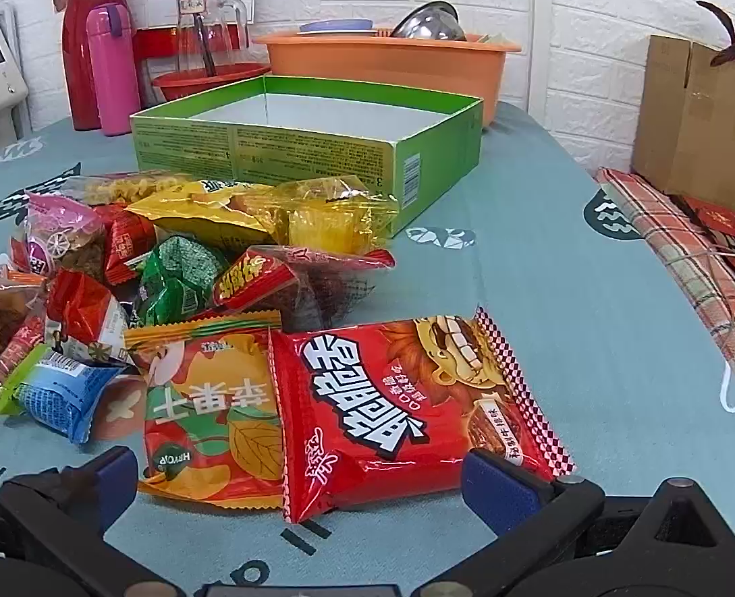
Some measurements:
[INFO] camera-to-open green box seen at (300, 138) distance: 13.3 in
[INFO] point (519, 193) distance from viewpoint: 17.1 in
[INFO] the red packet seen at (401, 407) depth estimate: 7.1 in
